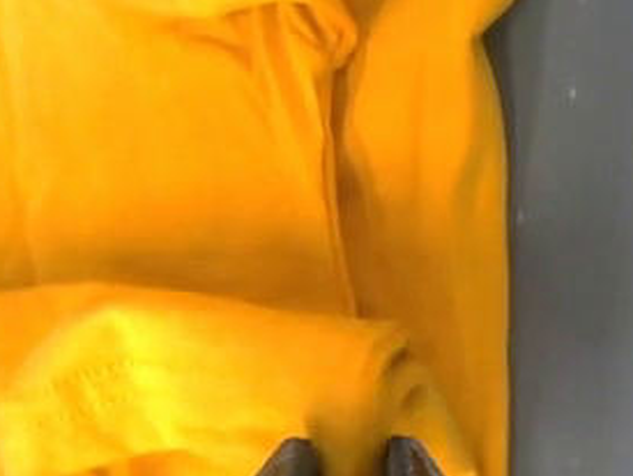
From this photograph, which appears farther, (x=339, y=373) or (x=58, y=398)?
(x=58, y=398)

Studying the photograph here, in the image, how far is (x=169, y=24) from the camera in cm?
21.8

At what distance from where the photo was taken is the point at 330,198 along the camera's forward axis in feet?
0.651

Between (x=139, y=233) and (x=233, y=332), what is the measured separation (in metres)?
0.063

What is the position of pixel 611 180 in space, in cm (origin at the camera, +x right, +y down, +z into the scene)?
(6.2, -1.2, 18.9)

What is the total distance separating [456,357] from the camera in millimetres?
191

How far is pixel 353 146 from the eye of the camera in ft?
0.651

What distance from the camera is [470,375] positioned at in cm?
19.1

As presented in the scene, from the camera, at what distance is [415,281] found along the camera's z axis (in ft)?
0.636

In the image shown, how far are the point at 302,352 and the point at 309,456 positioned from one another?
0.100ft

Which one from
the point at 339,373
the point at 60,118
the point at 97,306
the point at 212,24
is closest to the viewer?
the point at 339,373

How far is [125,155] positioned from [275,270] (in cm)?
5.0

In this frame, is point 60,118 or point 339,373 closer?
point 339,373

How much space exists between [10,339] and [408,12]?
110 mm

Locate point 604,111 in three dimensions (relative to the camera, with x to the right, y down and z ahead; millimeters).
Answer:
(60, -26, 189)

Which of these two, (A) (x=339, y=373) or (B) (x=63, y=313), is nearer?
(A) (x=339, y=373)

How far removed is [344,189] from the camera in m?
0.199

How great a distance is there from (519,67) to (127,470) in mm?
125

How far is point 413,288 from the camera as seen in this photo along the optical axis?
0.637 ft

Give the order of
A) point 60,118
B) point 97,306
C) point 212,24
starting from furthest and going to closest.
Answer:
1. point 60,118
2. point 212,24
3. point 97,306

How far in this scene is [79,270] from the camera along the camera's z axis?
23.5 centimetres

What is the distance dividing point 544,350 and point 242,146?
3.23 inches

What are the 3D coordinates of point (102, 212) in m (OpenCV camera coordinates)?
(-0.053, -0.006, 0.231)
